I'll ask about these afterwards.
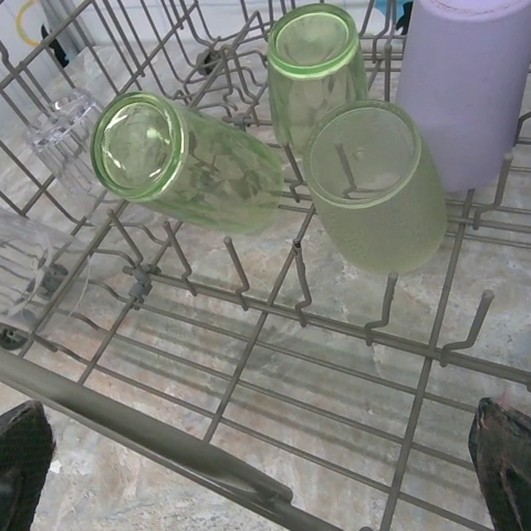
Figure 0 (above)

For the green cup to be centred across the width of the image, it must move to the right.
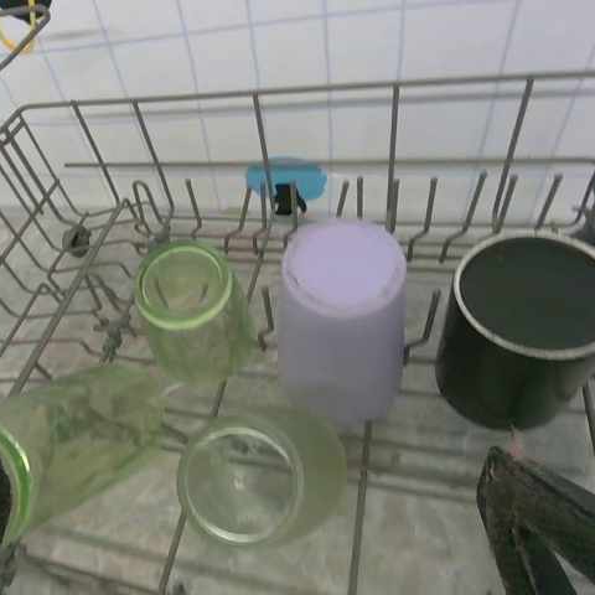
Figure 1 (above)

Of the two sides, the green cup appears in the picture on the left.
